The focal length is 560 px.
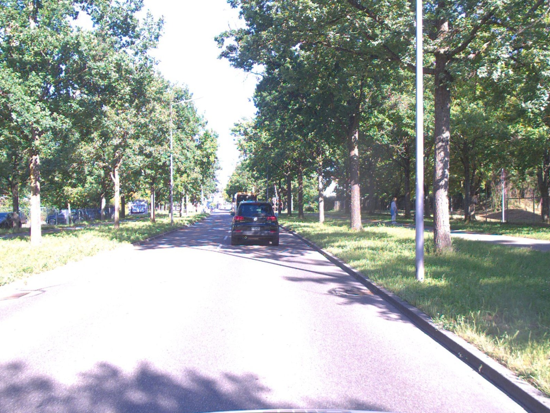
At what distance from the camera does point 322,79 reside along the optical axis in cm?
1815

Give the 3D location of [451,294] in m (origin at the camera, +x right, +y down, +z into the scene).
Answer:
(2.74, 1.30, 8.60)

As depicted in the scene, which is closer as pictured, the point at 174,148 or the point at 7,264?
the point at 7,264

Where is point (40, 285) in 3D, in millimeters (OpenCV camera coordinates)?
(-4858, 1568, 11543)

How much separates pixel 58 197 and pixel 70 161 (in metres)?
17.2

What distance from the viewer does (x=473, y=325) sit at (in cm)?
639

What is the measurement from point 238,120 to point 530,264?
3923 centimetres

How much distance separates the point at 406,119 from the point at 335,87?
539cm

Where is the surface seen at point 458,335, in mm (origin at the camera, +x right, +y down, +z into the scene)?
(2086, 1396, 6297)

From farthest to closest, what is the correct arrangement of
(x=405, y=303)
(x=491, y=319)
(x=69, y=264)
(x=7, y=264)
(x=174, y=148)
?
1. (x=174, y=148)
2. (x=69, y=264)
3. (x=7, y=264)
4. (x=405, y=303)
5. (x=491, y=319)

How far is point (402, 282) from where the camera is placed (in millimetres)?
9337

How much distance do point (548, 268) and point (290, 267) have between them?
5.75m

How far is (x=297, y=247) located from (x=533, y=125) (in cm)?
1374

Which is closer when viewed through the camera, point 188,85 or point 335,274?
point 335,274

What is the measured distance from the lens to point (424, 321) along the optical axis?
736 centimetres

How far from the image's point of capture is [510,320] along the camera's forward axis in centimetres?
694

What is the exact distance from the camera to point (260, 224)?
20137 mm

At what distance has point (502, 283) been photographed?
9.42 meters

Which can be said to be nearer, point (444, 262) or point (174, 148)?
point (444, 262)

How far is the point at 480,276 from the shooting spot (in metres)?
10.0

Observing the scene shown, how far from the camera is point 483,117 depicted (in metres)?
27.0

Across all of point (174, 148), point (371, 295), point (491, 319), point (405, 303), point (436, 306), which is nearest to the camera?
point (491, 319)

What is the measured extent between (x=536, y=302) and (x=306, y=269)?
630cm
